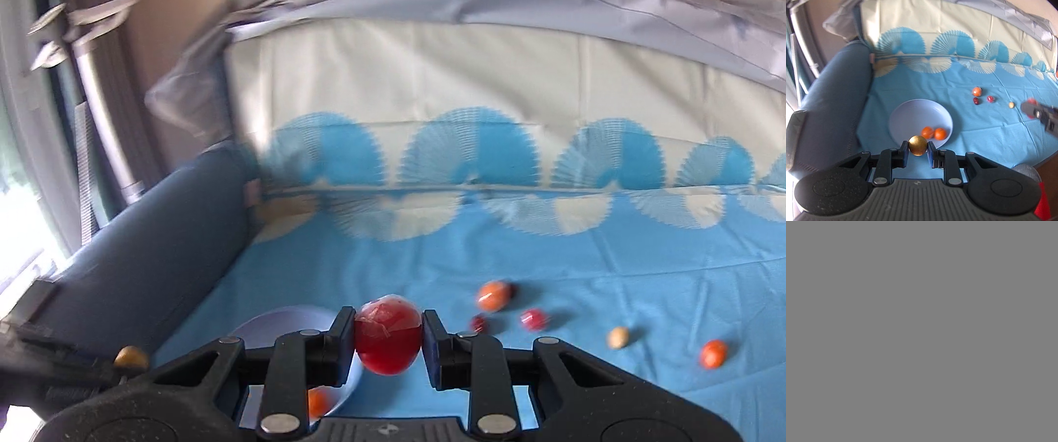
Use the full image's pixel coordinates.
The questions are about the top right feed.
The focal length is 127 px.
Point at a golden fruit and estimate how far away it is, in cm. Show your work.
Position in the image: (918, 147)
Endpoints: (918, 135), (918, 156)
Apparent span = 156 - 135 = 21 px
Actual span ≈ 2.3 cm
Distance from the camera = focal length · actual span / apparent span = 127 · 2.3 / 21 = 13.9 cm
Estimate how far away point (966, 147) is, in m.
0.358
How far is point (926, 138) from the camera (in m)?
0.366
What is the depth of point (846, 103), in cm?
34.8
